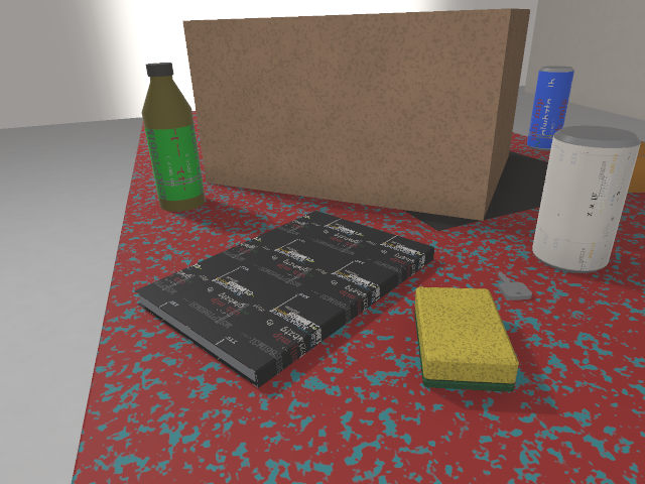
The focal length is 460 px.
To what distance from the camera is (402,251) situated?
1.451 feet

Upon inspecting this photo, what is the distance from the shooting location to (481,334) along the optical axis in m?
0.31

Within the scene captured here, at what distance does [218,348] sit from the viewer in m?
0.33

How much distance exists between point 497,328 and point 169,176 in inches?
16.81

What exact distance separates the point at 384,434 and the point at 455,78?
1.224 feet

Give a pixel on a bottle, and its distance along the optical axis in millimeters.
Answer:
(171, 142), 556 millimeters

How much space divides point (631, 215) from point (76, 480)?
1.950 ft

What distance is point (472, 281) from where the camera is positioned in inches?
16.34

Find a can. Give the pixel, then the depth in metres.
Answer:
[549, 105], 0.764 metres

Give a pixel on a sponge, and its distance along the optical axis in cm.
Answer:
[463,341], 30.1 cm

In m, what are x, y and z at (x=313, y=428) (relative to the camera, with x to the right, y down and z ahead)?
(-0.005, 0.110, 0.272)

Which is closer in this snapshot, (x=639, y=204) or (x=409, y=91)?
(x=409, y=91)

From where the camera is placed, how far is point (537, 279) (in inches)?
16.33

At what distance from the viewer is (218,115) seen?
634 mm

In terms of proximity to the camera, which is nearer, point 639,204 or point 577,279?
point 577,279

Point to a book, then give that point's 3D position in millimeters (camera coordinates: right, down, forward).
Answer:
[282,290], at (-33, 41, 385)

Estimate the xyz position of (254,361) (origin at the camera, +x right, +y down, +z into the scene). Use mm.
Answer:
(-45, 79, 306)

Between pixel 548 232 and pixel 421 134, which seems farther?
pixel 421 134

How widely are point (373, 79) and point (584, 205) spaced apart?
26.0cm

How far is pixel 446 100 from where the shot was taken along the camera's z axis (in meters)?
0.50

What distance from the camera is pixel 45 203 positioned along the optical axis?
95.14 inches
